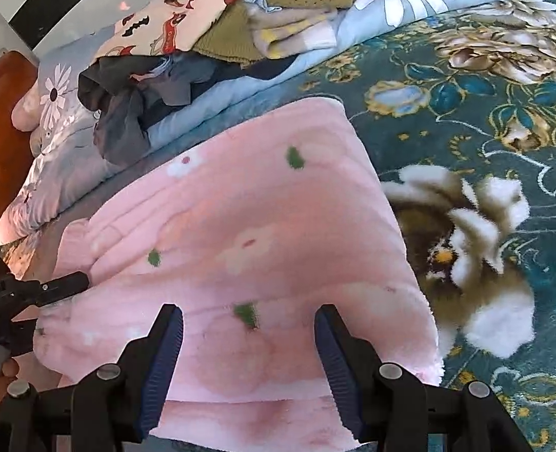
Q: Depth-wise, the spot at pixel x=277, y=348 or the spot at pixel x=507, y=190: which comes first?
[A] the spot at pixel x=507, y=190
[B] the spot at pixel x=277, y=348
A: [B] the spot at pixel x=277, y=348
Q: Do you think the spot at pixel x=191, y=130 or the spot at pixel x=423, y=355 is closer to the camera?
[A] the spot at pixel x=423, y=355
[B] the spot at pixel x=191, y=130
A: [A] the spot at pixel x=423, y=355
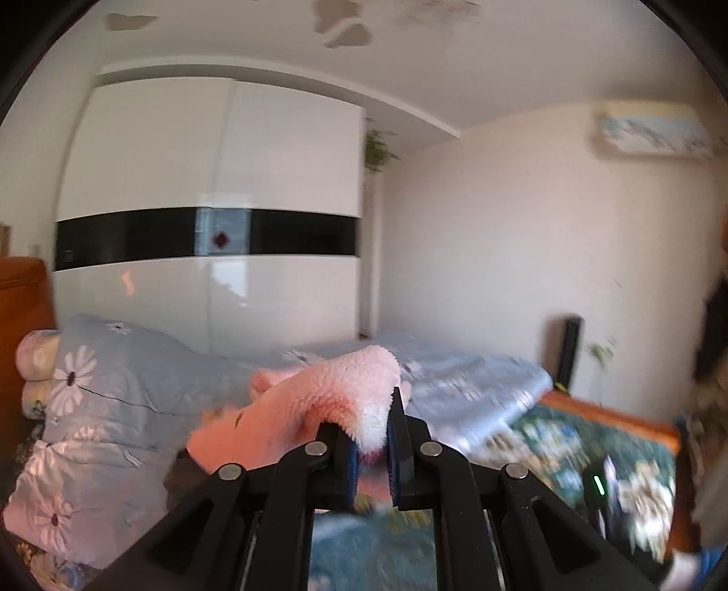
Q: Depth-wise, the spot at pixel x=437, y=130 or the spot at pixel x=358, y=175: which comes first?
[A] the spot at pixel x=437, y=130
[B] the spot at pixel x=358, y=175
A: [B] the spot at pixel x=358, y=175
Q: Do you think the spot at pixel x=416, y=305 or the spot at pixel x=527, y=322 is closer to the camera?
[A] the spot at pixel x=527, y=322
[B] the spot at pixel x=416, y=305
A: [A] the spot at pixel x=527, y=322
